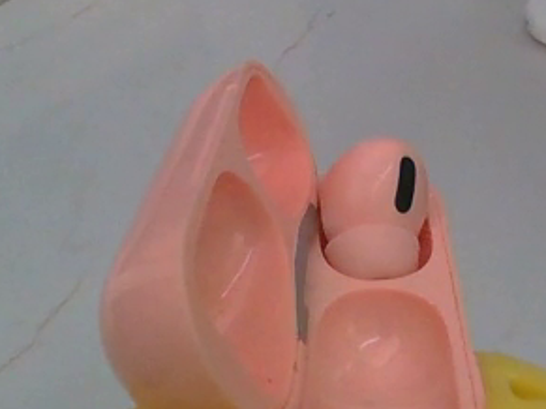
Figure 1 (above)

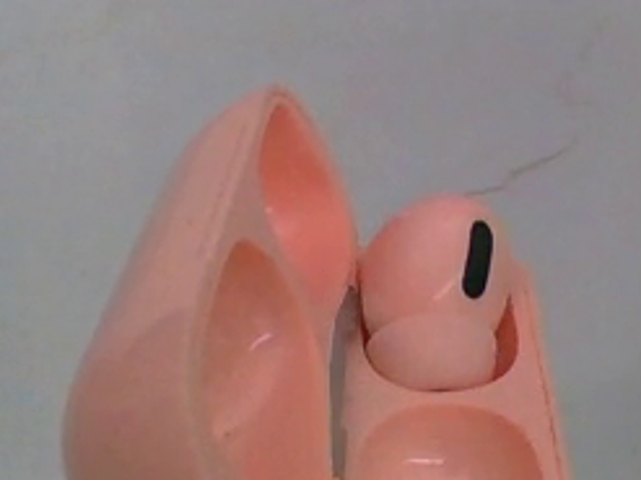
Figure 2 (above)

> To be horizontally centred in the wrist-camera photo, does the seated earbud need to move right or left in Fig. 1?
Left
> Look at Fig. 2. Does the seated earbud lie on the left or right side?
Right
